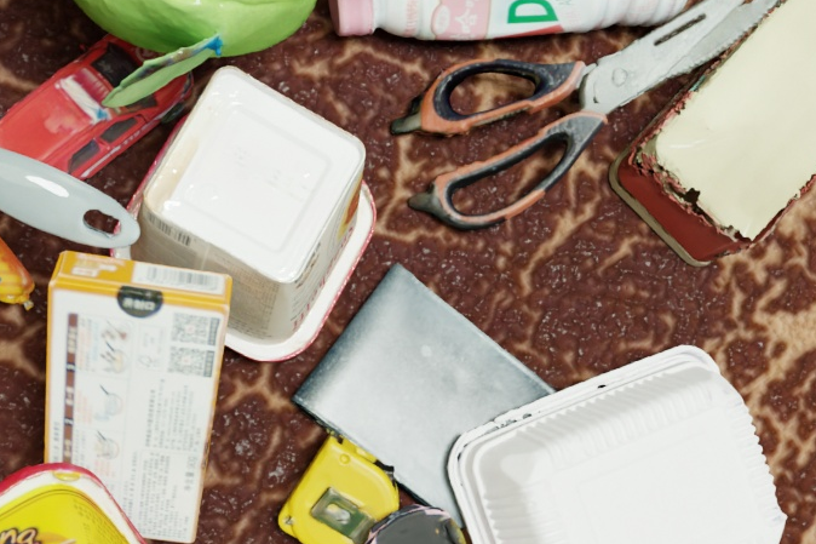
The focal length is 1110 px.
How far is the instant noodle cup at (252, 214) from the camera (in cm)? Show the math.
Edge pixels: (349, 131), (225, 345)
Actual size ≈ 12.0 cm
Size in pixels = √((349 − 225)² + (345 − 131)²) = 247 px
Depth = focal length × actual size / size in pixels = 1110 × 12.0 / 247 = 53.9 cm
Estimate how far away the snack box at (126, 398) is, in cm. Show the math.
Edge pixels: (144, 262), (146, 538)
Actual size ≈ 12.9 cm
Size in pixels = √((146 − 144)² + (538 − 262)²) = 276 px
Depth = focal length × actual size / size in pixels = 1110 × 12.9 / 276 = 51.9 cm
